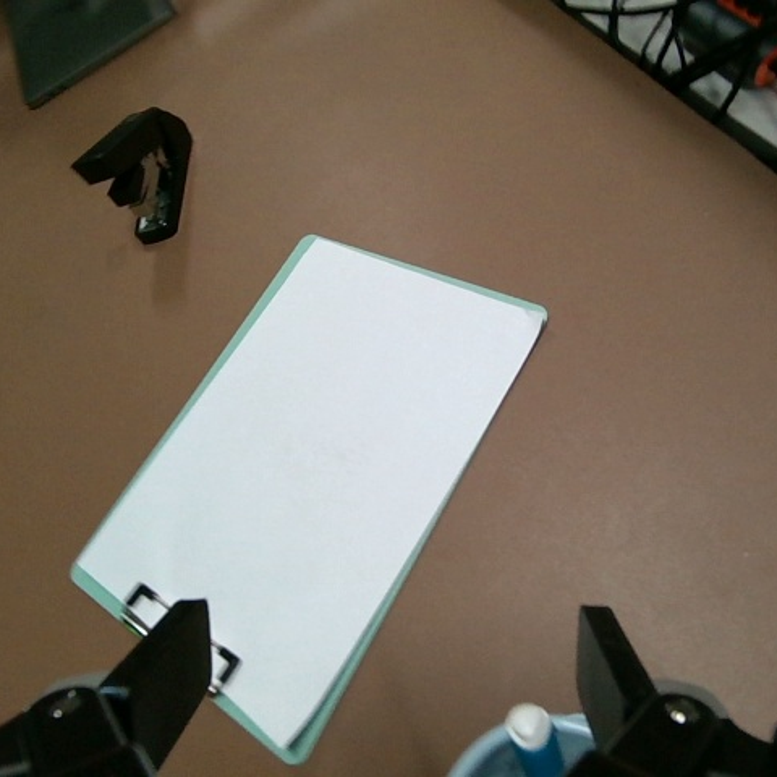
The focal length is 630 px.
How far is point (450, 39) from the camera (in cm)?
56.7
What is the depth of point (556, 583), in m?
0.337
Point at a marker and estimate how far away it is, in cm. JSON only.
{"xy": [528, 724], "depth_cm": 21.0}
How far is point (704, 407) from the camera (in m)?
0.354
